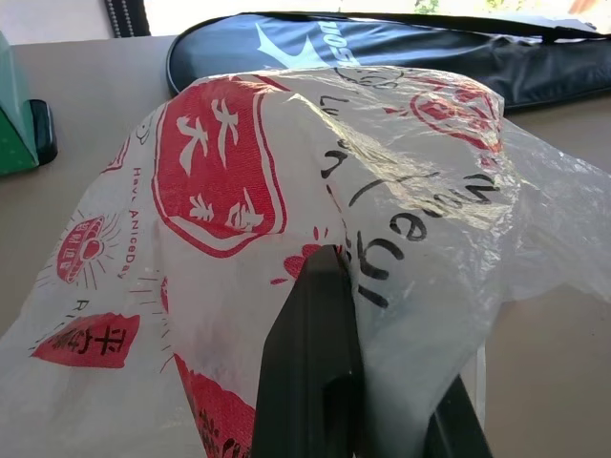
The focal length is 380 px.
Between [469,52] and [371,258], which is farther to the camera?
[469,52]

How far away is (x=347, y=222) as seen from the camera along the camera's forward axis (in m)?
0.084

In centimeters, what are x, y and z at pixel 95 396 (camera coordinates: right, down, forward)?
(-10.0, 8.0, 18.1)

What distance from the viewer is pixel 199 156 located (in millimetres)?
151

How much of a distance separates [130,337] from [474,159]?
6.73 inches

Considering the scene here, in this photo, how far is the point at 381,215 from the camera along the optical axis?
7.5cm

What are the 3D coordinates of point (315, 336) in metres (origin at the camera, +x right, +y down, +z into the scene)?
(0.002, 0.018, 0.064)

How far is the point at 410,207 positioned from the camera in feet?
0.243

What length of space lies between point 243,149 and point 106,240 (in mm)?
106

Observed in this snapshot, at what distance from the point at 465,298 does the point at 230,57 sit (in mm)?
416

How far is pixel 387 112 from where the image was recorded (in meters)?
0.122

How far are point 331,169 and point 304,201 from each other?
0.020m

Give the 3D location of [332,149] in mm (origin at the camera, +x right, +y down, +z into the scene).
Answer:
(8, -22, 101)

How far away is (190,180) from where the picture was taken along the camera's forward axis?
153 mm

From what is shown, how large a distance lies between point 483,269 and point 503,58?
1.607 ft

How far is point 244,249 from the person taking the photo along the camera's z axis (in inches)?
5.13

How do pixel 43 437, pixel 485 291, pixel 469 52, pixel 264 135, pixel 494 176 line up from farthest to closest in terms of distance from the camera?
1. pixel 469 52
2. pixel 43 437
3. pixel 264 135
4. pixel 494 176
5. pixel 485 291

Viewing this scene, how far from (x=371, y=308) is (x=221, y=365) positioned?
7.2 cm

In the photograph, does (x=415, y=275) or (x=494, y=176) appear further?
(x=494, y=176)

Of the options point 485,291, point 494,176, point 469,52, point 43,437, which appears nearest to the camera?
point 485,291

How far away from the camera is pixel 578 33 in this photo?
0.492 m

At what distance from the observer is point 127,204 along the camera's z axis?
0.193 meters

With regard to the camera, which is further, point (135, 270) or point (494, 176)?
point (135, 270)
